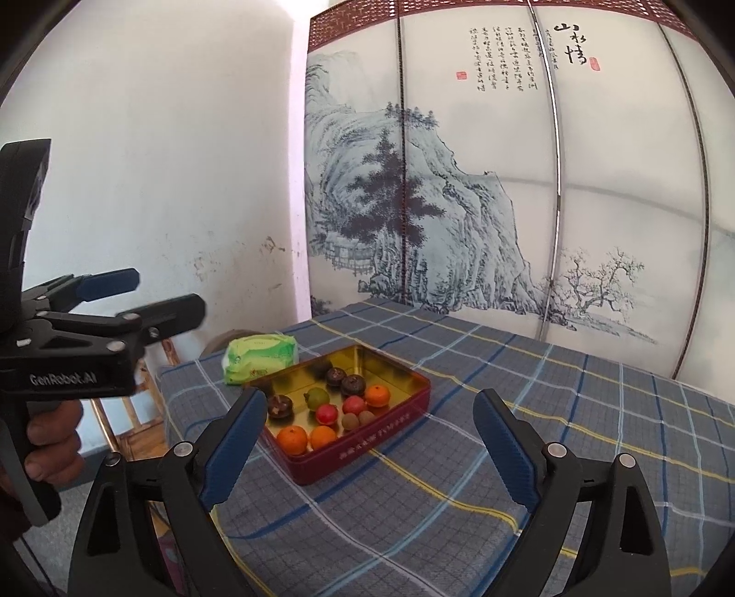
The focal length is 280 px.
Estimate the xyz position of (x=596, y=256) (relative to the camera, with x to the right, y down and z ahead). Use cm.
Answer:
(61.8, -15.0, 57.3)

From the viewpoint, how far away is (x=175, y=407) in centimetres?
37.3

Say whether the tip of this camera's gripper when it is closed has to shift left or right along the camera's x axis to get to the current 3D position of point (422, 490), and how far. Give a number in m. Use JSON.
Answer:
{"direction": "right", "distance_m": 0.060}

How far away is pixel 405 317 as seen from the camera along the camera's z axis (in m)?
0.787

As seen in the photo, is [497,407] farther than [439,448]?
No

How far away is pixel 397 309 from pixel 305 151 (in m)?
0.802

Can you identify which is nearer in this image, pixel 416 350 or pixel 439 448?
pixel 439 448

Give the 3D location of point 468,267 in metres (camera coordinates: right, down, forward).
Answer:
(0.310, -0.135, 0.832)

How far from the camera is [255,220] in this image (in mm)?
1092

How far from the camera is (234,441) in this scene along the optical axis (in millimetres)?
78

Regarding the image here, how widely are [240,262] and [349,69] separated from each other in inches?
36.34

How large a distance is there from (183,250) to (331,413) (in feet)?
2.976

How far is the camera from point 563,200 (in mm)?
599

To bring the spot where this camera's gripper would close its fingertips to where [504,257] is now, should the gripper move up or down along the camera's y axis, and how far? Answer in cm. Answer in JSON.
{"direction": "up", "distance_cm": 19.5}

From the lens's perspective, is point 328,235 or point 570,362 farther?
point 328,235

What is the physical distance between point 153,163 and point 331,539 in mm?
1155

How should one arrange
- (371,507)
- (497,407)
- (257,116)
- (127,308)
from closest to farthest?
(497,407), (371,507), (127,308), (257,116)

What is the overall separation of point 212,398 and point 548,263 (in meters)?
0.866

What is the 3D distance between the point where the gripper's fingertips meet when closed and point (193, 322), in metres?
0.096

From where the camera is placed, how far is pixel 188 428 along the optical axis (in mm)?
333

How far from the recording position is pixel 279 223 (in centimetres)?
118.5

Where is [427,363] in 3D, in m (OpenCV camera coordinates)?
(0.116, 0.104, 0.542)

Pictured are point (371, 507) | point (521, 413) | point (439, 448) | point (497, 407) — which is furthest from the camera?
point (521, 413)

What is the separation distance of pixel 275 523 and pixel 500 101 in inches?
40.94

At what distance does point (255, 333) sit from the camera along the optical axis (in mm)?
1142

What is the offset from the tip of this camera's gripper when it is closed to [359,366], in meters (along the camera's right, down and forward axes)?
(-0.017, 0.066, 0.394)

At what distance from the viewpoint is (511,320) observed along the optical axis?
2.595ft
